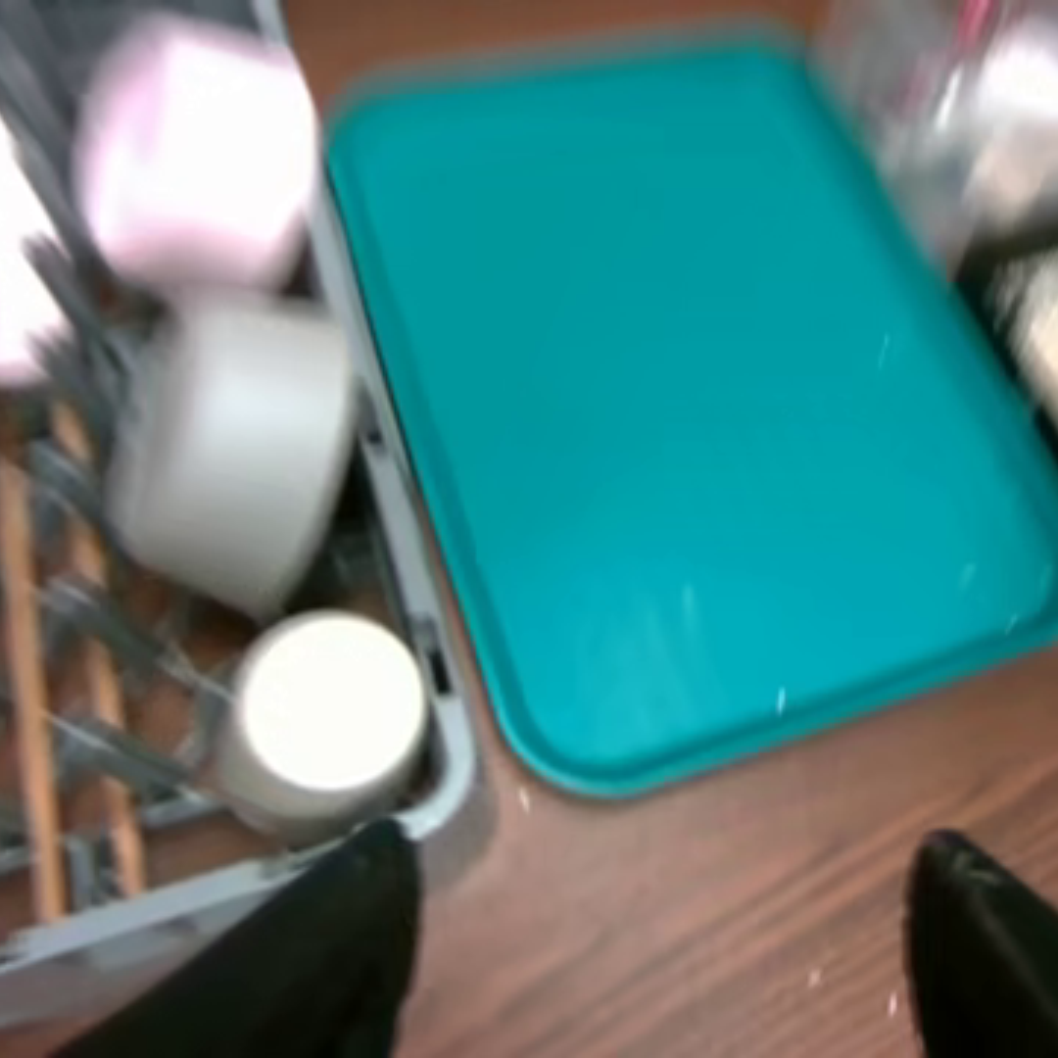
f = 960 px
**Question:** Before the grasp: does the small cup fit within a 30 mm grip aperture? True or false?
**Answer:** False.

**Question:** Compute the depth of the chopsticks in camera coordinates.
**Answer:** 369 mm.

